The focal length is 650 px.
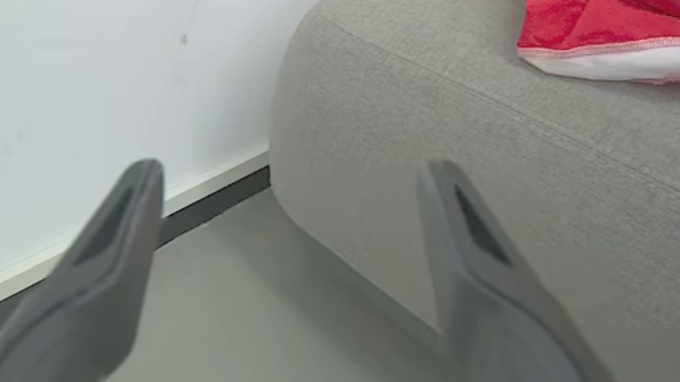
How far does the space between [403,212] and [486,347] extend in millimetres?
437

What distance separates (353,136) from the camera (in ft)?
1.769

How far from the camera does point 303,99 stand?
0.572 m

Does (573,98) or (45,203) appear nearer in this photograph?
(573,98)

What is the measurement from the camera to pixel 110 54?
0.588 metres

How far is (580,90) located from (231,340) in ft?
1.369

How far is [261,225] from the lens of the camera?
79.0 cm

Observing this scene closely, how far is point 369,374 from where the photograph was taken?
2.124 feet

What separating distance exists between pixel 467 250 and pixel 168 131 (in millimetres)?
623

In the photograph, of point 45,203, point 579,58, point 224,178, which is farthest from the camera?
point 224,178

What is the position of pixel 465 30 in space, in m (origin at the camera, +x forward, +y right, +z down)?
(0.506, 0.099, -0.127)

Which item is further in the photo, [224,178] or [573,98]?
[224,178]

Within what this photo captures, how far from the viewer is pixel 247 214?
31.62 inches

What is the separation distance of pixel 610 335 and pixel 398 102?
0.223 m

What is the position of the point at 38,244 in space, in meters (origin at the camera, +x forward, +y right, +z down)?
(0.630, -0.307, 0.055)

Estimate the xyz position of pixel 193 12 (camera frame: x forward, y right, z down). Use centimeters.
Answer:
(63.3, -14.9, -18.4)

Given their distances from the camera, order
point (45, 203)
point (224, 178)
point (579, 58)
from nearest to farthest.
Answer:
point (579, 58) < point (45, 203) < point (224, 178)

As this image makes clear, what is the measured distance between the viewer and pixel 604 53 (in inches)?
17.15

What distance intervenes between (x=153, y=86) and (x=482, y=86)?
343 millimetres

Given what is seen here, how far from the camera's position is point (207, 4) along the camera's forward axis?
641 mm

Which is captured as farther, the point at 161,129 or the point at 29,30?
the point at 161,129

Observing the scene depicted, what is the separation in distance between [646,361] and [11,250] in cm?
55.9

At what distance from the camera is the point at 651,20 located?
1.404 feet
